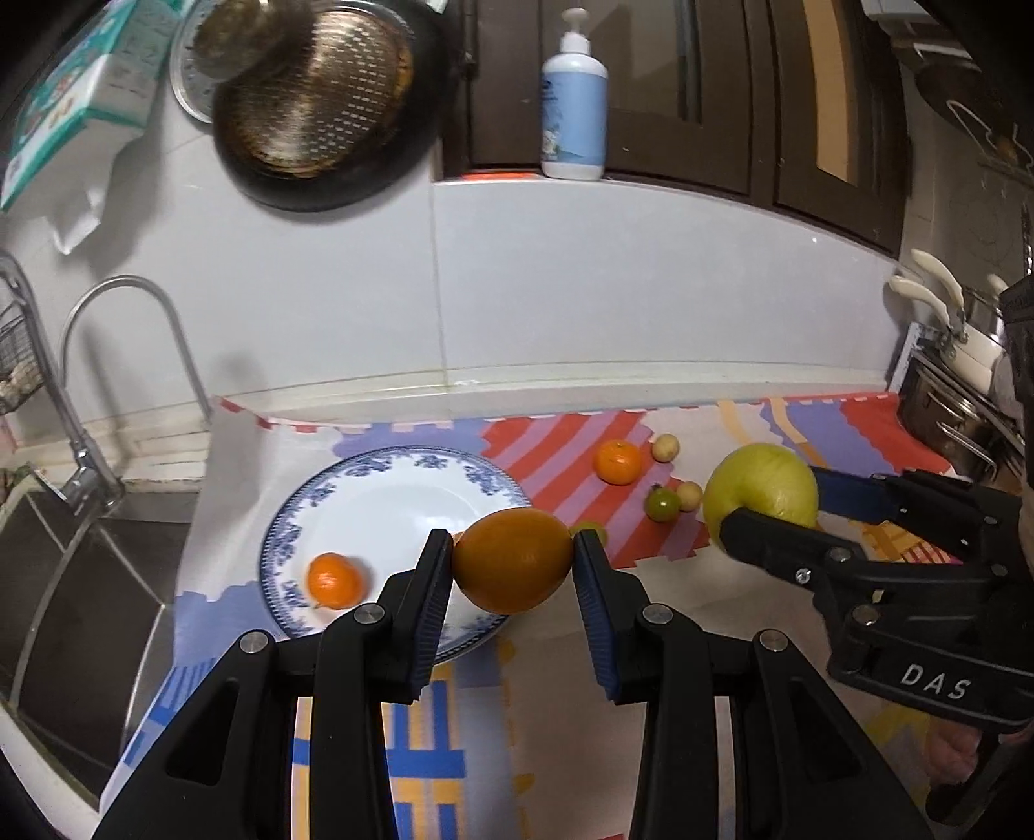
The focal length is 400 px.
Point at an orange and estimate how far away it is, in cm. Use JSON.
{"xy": [515, 555], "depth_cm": 10.8}
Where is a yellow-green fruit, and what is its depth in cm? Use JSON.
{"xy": [762, 477], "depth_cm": 12.6}
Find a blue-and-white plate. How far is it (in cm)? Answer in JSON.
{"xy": [375, 506], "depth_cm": 32.2}
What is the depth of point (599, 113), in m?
0.266
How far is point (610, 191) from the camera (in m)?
0.304
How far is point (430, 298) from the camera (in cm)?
35.2
